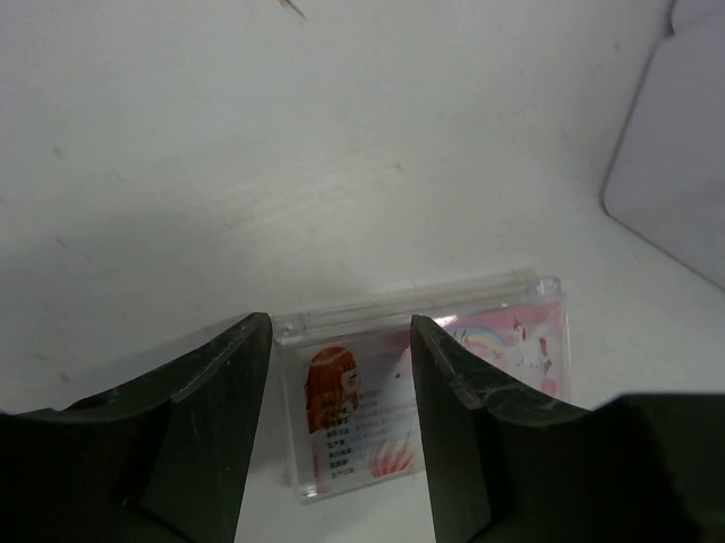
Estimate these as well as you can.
the case near (x=343, y=356) distance from fingertips ... 1.2 centimeters
